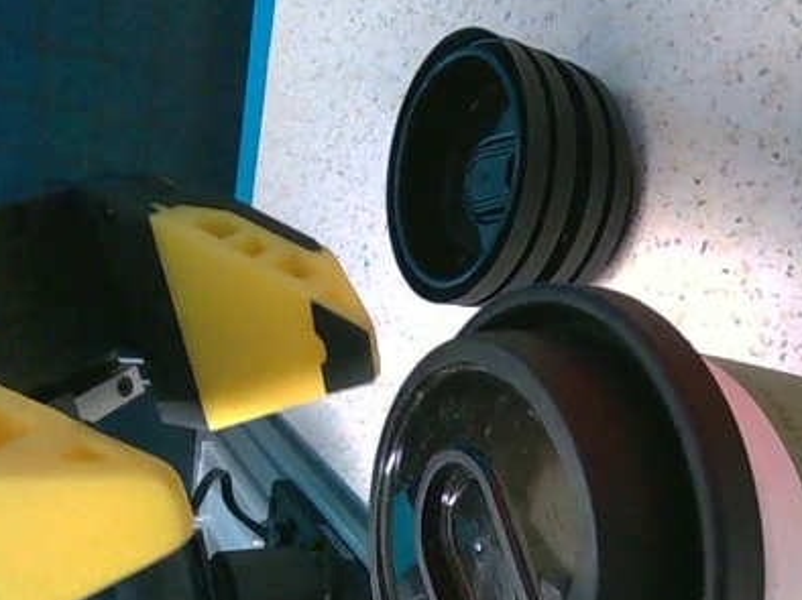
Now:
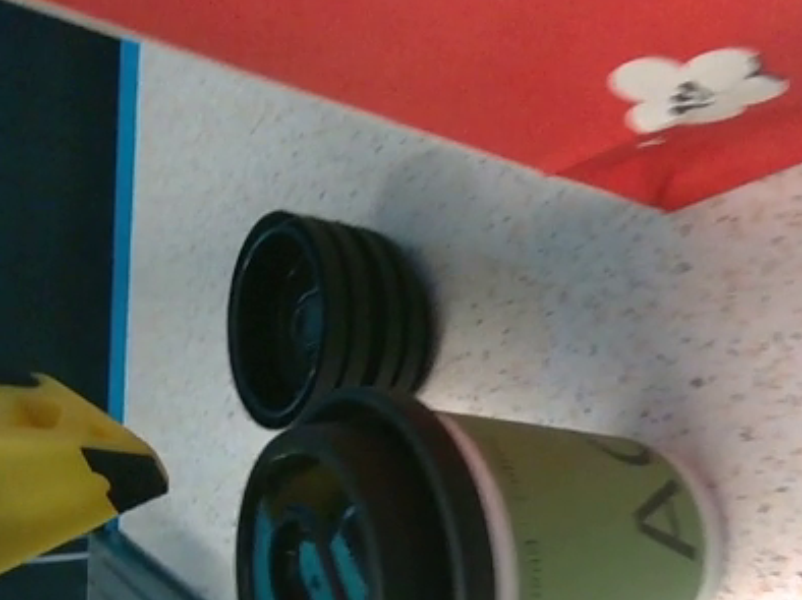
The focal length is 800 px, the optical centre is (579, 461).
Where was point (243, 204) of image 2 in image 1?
[405, 17]
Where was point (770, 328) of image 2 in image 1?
out of view
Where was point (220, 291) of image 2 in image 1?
[370, 121]
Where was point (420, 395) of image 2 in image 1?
[605, 281]
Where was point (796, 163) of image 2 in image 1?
out of view
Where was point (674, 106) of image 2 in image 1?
out of view
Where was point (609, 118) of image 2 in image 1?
out of view
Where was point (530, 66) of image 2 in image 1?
out of view
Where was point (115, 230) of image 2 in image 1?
[252, 34]
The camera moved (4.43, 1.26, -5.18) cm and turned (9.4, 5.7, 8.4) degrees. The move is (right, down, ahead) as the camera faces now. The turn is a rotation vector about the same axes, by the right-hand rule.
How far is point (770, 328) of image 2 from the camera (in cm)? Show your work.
In image 1: out of view, so can't triangulate
Estimated depth ~ 23.1 cm
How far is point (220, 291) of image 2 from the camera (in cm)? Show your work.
In image 1: (370, 121)
Lens distortion: small
Without the rotation = (370, 121) rotated by (-9.4, -5.7, -8.4) degrees = (258, 297)
Parallax in x = 258 - 220 = 38 px
Pixels from centre = 258 - 579 = -321 px
Depth = (focal length * move right - pixels from centre * move ahead) / parallax = (800 * 4.43 - (-321) * (-5.18)) / 38 = (3544 - 1662.78) / 38 = 1881.22 / 38 = 49.5 cm
